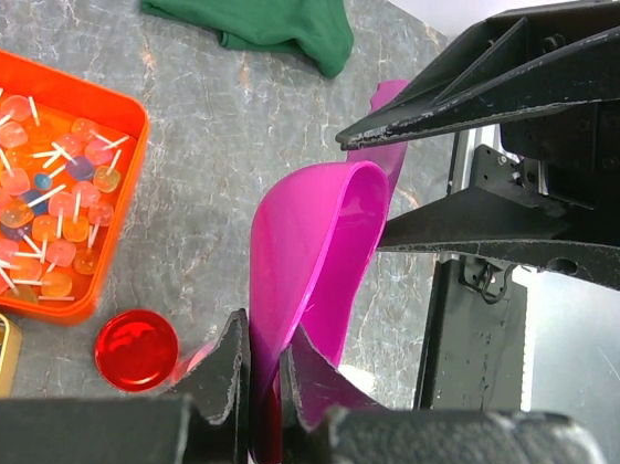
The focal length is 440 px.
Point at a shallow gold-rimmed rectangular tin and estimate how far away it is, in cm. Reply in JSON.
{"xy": [9, 352], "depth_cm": 29.6}
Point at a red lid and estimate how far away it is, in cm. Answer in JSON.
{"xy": [137, 343], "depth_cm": 35.3}
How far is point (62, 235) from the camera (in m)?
0.356
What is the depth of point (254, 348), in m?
0.115
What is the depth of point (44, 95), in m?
0.365
